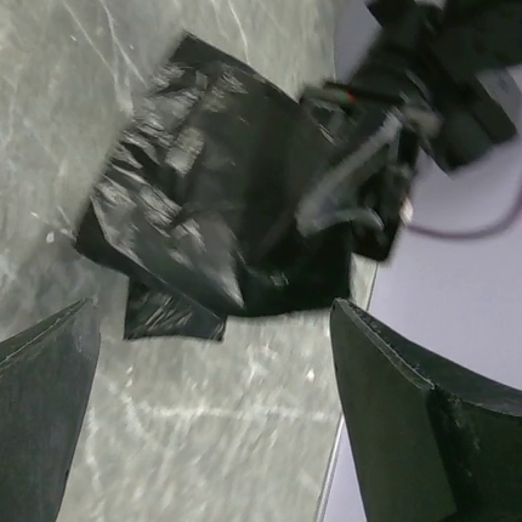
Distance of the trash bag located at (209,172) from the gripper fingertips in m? Roughly 0.096 m.
